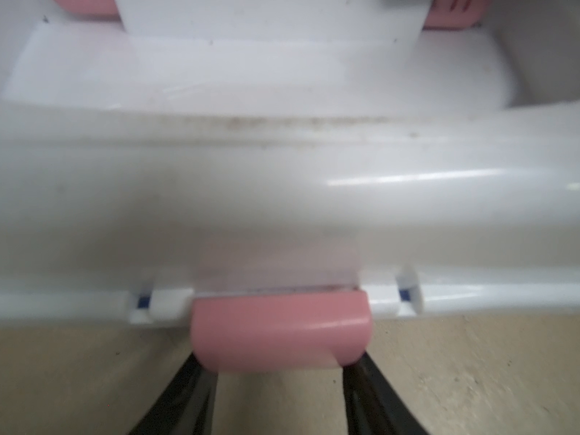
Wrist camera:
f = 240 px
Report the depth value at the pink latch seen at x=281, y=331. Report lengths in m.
0.064
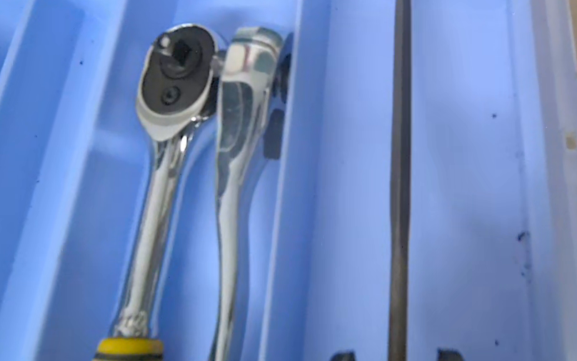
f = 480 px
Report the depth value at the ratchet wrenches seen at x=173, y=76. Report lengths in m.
0.150
